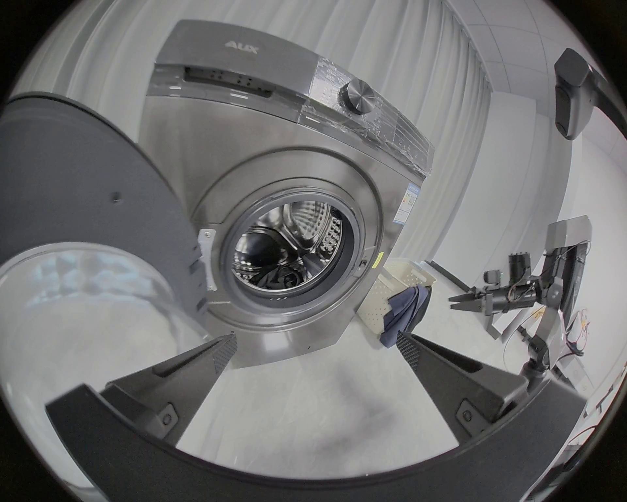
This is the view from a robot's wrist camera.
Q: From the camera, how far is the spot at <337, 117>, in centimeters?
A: 22
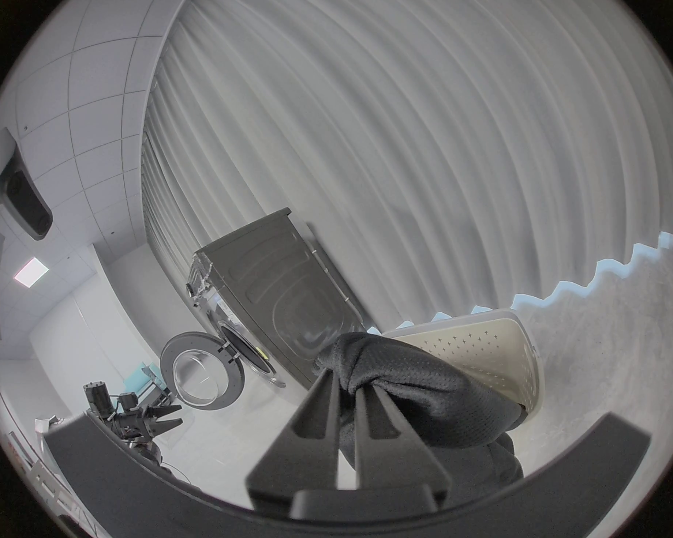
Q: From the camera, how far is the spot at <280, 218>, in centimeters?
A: 69
